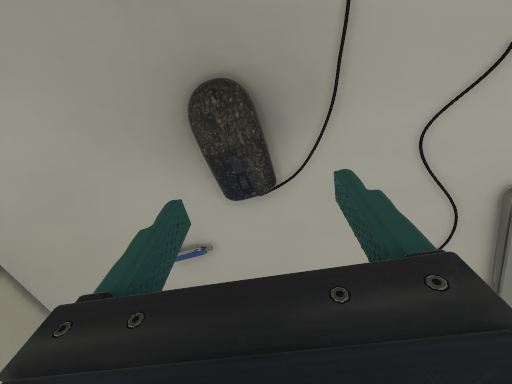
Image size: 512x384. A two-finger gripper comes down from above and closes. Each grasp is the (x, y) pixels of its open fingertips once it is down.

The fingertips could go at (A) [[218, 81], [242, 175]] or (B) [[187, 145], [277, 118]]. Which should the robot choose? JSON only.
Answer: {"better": "B", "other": "too_narrow"}

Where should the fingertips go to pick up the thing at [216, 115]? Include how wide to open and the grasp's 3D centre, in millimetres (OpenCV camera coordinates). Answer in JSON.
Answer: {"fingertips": [[196, 154], [276, 128]], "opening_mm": 78, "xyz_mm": [-19, -46, 224]}

